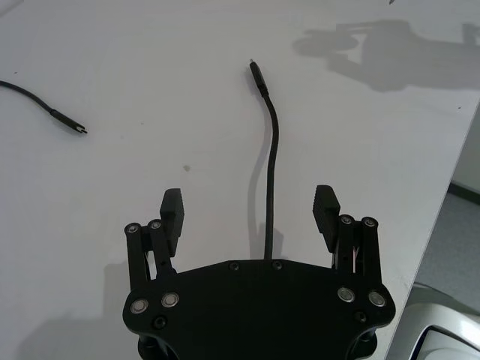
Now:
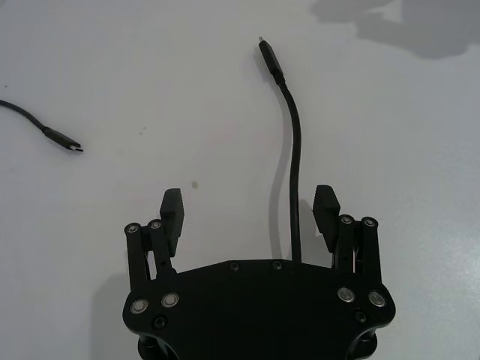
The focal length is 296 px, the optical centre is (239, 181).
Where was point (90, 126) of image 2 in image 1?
[95, 113]
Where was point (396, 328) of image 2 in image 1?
hidden
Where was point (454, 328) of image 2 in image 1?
hidden
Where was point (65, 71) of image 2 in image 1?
[77, 65]
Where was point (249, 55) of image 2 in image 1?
[239, 73]
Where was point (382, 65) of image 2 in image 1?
[346, 93]
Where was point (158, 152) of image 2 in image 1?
[155, 141]
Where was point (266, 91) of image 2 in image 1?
[252, 102]
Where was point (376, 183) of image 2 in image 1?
[336, 183]
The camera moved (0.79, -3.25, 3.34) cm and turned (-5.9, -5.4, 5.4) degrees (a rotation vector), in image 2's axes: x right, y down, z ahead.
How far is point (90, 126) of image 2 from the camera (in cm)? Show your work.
Match in image 1: (95, 113)
Lens distortion: small
Corrected for the turn = (95, 113) rotated by (5.9, 5.4, -5.4) degrees = (118, 96)
Shift in y = 96 - 126 = -30 px
Pixels from centre = 96 - 181 = -85 px
Depth = (focal length × move down - pixels from centre × move ahead) / shift = (296 × (-3.25) - (-85) × 3.34) / (-30) = (-962 - (-283.9)) / (-30) = -678.1 / (-30) = 22.6 cm
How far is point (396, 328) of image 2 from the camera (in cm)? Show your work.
Match in image 1: hidden, so can't triangulate
Depth by eye ≈ 16.5 cm
